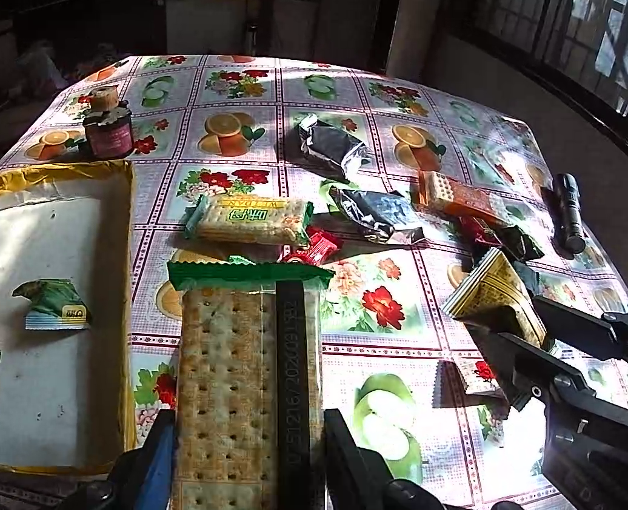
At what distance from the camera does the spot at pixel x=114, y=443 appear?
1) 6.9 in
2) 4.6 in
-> 1
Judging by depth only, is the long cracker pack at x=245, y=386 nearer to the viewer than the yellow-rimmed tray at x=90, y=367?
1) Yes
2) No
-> 1
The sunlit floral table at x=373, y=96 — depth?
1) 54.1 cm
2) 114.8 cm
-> 1
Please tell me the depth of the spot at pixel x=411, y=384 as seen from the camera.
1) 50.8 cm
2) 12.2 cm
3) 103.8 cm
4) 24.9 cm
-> 4
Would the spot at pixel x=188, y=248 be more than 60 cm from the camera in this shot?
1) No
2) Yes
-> 1
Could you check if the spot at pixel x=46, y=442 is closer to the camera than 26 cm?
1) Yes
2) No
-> 1
